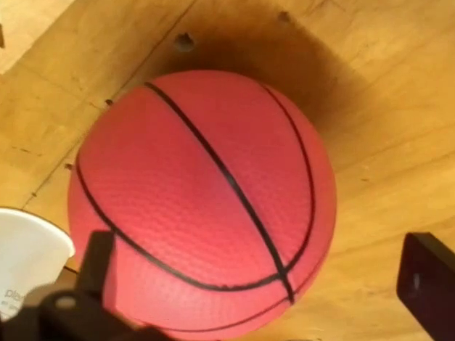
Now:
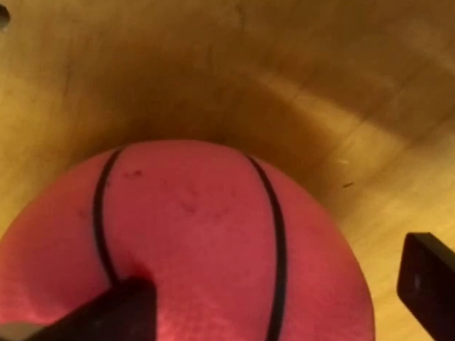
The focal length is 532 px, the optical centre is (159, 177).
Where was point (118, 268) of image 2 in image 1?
moved
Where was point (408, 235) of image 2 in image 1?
on the gripper
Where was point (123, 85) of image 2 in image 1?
hidden
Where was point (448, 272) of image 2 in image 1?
on the gripper
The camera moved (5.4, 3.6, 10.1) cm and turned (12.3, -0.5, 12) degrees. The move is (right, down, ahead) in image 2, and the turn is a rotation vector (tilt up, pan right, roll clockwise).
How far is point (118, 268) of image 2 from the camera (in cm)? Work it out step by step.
In image 1: it moved, so can't triangulate
Depth by eye ≈ 13.5 cm
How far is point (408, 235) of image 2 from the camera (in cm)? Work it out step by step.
In image 1: it moves with the camera, so can't triangulate
Depth by eye ≈ 15.6 cm
